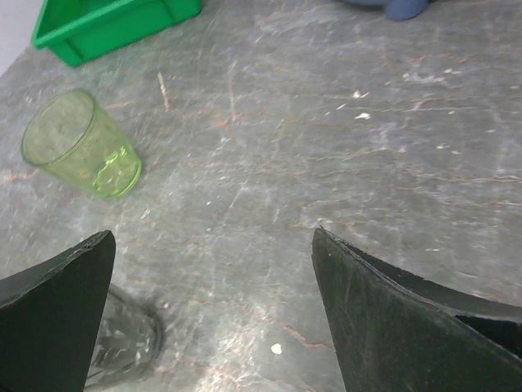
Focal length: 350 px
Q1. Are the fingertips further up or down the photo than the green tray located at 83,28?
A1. Down.

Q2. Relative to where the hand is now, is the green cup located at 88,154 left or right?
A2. Left.

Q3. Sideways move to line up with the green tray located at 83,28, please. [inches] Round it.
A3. Left: 7 inches.

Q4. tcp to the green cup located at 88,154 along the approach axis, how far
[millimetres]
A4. 140 millimetres.

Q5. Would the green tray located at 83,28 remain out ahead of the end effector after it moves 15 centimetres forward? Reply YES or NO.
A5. YES.

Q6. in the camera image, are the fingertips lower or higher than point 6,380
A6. Higher.

